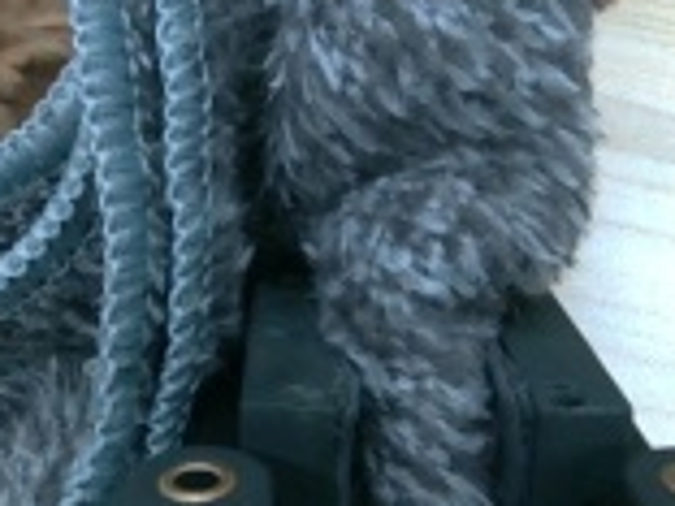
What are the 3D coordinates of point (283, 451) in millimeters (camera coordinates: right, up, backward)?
(-4, -16, -76)

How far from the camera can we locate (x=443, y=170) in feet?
0.292

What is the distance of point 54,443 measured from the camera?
0.097 meters

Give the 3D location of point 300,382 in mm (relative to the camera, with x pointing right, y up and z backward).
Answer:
(-3, -11, -79)

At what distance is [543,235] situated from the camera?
0.091 metres

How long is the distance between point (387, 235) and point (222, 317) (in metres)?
0.020

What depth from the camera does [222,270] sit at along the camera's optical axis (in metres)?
0.094

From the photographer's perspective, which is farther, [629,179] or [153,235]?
[629,179]

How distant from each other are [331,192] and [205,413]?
2.5 centimetres

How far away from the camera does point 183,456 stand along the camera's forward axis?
0.245ft

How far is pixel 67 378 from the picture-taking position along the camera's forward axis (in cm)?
10.0

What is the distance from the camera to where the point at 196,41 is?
3.44 inches

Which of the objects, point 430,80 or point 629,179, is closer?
point 430,80

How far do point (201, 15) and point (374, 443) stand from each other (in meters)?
0.042

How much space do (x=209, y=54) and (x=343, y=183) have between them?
18 millimetres

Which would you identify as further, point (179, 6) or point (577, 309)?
point (577, 309)

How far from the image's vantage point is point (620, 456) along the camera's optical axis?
0.078 metres

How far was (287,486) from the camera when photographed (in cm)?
7.6

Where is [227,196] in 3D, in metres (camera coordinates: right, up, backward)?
(-0.011, 0.006, -0.093)
